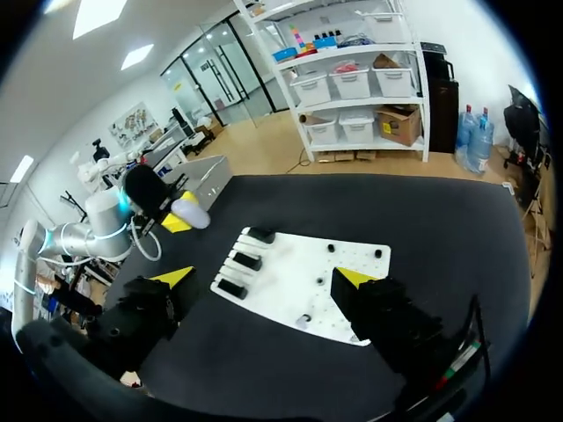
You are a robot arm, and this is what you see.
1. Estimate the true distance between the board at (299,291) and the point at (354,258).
Estimated: 4.0 in.
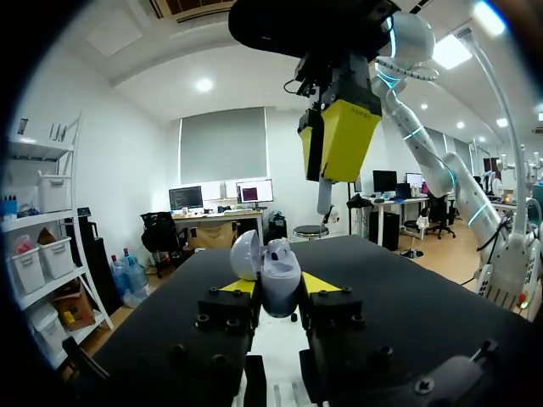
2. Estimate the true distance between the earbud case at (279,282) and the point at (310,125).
Estimated: 3.9 in.
